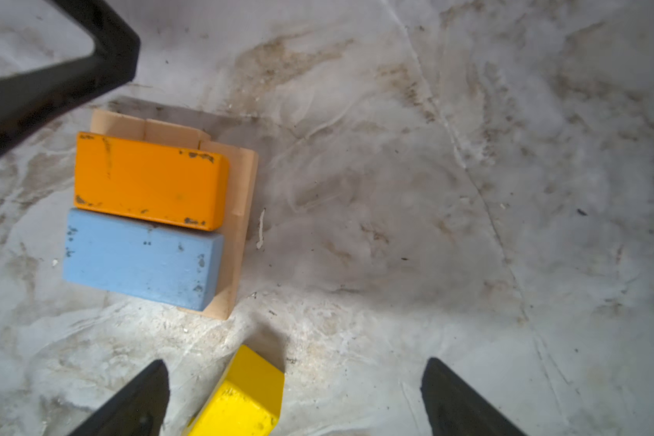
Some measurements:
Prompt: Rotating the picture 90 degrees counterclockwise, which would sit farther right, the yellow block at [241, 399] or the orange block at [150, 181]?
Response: The yellow block.

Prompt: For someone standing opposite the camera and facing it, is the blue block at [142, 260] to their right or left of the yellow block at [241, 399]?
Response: Right.

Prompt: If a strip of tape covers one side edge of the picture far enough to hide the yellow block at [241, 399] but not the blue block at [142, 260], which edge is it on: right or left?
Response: Right.

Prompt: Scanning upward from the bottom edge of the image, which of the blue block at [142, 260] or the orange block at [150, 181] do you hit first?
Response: The blue block.

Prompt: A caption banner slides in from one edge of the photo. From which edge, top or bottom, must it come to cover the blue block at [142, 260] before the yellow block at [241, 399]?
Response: Top.

